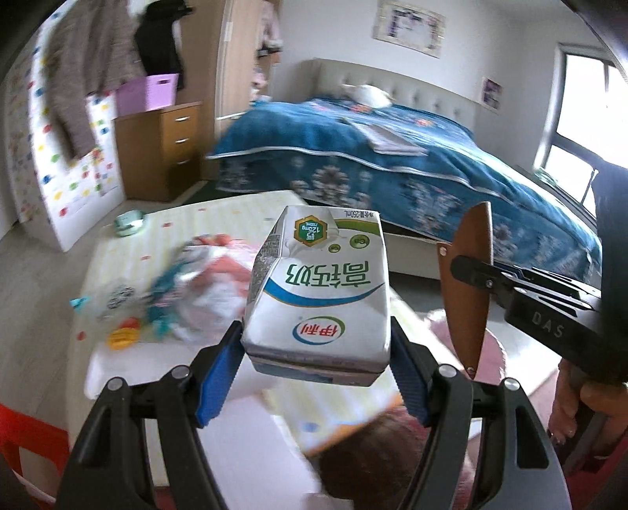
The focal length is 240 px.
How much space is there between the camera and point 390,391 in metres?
0.208

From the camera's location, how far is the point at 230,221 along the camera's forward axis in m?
0.403

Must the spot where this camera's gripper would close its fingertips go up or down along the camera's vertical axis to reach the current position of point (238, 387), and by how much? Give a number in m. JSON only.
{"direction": "down", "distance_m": 0.077}

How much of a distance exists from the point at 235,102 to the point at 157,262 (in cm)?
163.2

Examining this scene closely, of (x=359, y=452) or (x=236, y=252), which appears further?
(x=236, y=252)

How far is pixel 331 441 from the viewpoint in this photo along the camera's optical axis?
0.552 ft

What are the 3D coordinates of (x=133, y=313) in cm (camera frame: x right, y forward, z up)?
(-21.0, 22.1, -5.6)

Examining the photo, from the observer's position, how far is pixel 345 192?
2.022ft

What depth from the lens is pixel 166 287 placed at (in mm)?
192

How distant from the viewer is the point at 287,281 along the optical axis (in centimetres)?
11.7

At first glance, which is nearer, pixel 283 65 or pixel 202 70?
pixel 202 70

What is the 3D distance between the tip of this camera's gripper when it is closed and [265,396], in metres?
0.111

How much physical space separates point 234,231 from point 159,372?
0.255 m

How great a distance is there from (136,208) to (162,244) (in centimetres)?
121.4

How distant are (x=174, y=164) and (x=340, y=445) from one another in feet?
4.915

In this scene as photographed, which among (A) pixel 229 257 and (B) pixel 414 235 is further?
(B) pixel 414 235

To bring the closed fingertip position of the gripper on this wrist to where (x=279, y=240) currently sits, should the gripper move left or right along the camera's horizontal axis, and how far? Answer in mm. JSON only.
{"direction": "left", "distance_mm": 20}

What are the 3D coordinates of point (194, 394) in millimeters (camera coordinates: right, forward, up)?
(-39, 64, -43)

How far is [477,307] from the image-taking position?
139 mm

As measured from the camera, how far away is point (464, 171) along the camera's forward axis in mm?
530

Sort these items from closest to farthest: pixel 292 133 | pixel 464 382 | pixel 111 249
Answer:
pixel 464 382
pixel 111 249
pixel 292 133

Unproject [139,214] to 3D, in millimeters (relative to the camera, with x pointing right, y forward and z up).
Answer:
(-322, 356, 95)

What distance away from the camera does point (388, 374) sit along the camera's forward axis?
0.727 ft

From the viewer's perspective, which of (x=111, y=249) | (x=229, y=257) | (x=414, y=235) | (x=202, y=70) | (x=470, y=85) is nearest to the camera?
(x=229, y=257)

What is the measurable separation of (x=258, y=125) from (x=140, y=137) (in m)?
1.044

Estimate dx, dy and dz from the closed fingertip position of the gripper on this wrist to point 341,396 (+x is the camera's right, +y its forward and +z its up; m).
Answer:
(0.026, 0.069, -0.087)

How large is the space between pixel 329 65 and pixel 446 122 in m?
1.247
